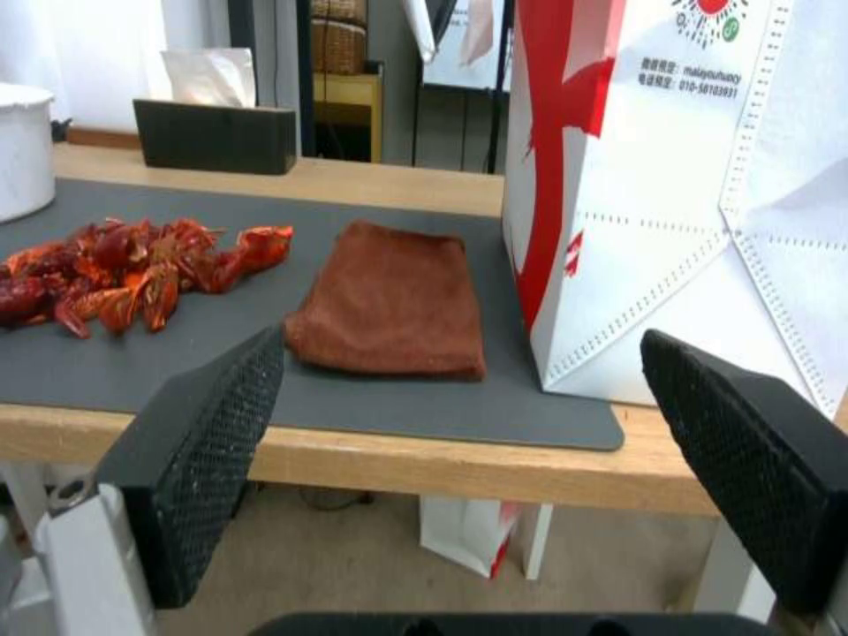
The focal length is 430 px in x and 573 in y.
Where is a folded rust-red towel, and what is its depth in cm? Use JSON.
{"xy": [392, 299], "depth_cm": 34.9}
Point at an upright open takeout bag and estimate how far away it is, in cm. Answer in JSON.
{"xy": [697, 194], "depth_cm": 23.9}
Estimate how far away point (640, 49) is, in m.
0.218
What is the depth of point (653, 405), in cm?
28.3
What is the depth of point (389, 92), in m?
2.526
